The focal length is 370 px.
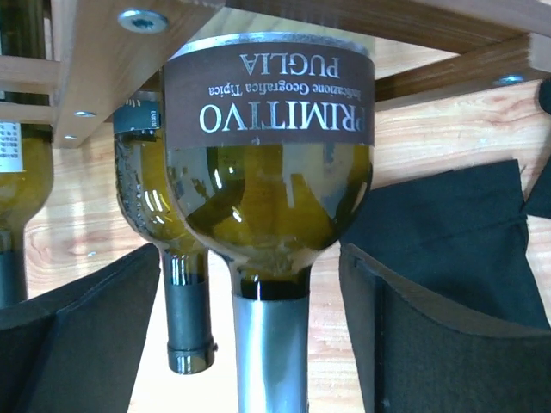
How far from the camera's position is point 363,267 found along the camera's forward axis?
0.12 metres

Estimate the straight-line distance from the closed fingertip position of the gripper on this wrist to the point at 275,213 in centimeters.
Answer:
4.7

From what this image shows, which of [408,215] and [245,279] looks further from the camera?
[408,215]

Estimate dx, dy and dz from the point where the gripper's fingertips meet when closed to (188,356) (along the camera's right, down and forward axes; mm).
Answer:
(-42, 72, 73)

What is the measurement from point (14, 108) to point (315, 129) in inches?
7.98

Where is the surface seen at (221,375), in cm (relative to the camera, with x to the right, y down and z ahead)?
(-4.7, 14.7, 32.0)

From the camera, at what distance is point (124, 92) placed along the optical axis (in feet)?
0.40

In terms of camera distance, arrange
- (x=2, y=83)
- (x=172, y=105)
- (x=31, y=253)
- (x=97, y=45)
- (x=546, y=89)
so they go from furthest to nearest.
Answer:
1. (x=31, y=253)
2. (x=546, y=89)
3. (x=2, y=83)
4. (x=172, y=105)
5. (x=97, y=45)

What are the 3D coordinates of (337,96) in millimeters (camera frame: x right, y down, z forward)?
(17, -31, 104)

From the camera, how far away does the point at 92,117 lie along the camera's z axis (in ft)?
0.51

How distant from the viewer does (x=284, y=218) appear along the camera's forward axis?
107 millimetres

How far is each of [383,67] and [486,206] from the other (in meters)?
0.12

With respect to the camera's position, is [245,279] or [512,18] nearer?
[512,18]

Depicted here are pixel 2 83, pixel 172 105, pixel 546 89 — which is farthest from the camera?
pixel 546 89

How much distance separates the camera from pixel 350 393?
0.29 metres

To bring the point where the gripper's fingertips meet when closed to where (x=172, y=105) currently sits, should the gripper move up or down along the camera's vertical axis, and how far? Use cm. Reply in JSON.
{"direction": "up", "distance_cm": 4.9}

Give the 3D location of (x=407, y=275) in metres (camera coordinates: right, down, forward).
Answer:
(0.089, 0.047, 0.253)

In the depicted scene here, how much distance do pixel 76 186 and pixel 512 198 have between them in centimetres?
35.6

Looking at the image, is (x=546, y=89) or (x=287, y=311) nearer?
(x=287, y=311)

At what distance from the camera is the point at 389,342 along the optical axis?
9.0 cm

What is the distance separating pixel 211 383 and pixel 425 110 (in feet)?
0.93

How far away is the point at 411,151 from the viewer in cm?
26.7

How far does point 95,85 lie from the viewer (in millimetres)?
110

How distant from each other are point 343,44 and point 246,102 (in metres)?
0.03

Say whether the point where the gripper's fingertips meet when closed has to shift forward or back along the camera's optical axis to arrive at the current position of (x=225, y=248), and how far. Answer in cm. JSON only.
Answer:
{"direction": "back", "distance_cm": 3.2}

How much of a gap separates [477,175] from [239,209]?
0.687 ft

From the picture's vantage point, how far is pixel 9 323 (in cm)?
6.8
